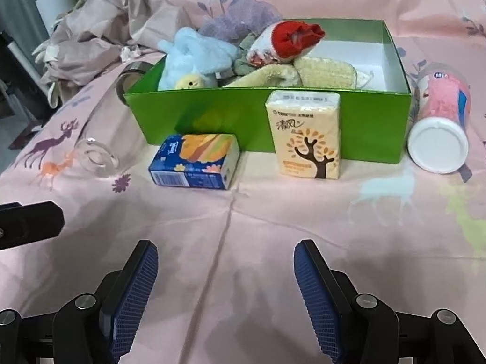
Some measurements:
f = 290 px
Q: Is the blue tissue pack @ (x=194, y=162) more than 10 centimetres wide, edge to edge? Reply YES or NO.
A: NO
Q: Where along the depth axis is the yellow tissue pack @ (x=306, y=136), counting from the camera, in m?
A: Approx. 0.204 metres
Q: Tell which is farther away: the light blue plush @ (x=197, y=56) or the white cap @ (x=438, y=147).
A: The light blue plush
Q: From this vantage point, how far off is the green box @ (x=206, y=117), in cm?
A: Approx. 26.4 centimetres
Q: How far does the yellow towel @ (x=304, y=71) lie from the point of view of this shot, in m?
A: Approx. 0.236 metres
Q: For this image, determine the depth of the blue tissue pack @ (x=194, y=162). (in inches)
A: Approx. 9.7 inches
